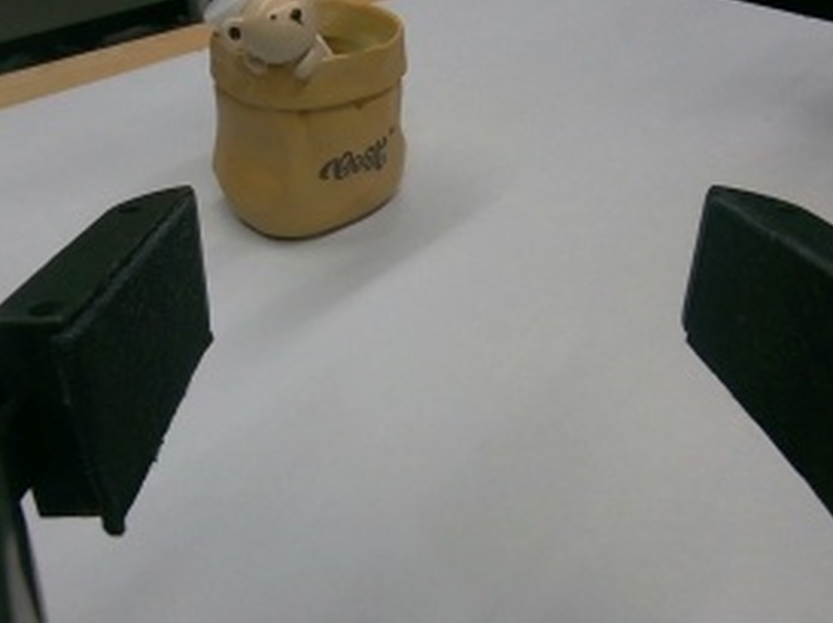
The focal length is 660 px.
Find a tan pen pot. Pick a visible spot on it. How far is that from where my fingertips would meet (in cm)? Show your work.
Where the fingertips would meet: pixel (430, 229), depth ≈ 10.8 cm
Tan pen pot: pixel (308, 147), depth ≈ 25.7 cm
Forward = object depth - fingertip depth = 25.7 - 10.8 = 14.9 cm
Right of the fingertips ≈ -4.1 cm
Down from the fingertips ≈ -3.9 cm
Total distance = sqrt(forward^2 + right^2 + down^2) = sqrt(14.9^2 + (-4.1)^2 + (-3.9)^2) = 15.9 cm
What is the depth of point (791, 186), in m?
0.327
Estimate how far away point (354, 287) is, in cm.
26.2
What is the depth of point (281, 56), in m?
0.230
